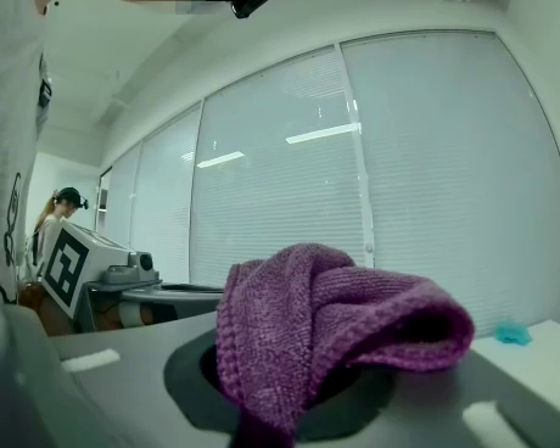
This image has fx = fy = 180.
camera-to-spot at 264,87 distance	102 cm
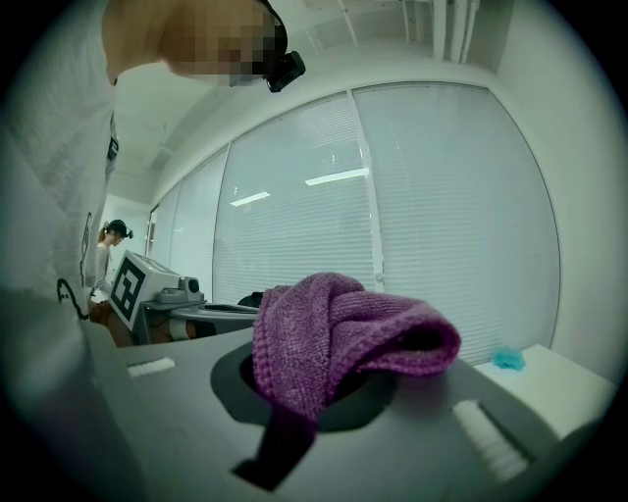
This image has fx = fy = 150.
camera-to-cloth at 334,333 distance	6 cm
